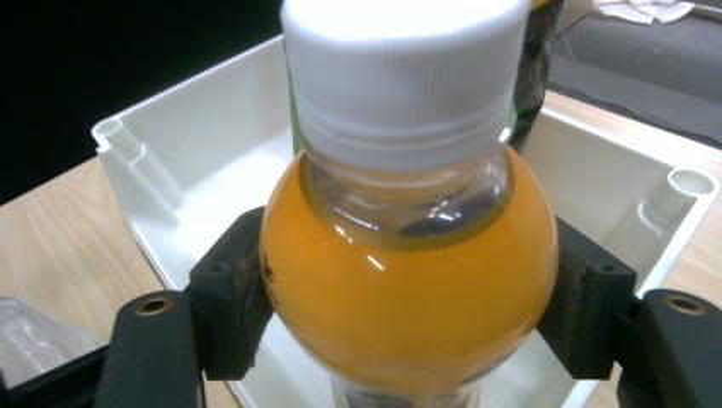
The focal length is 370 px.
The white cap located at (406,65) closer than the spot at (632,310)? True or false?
True.
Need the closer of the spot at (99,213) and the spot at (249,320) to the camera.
The spot at (249,320).
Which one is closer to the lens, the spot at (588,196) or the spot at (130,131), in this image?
The spot at (588,196).
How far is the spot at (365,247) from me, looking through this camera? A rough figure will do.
6 centimeters.
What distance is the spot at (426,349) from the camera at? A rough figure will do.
6 centimeters.
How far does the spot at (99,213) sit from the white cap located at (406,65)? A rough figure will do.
34 centimeters.
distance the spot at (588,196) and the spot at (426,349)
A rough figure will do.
18 centimeters.
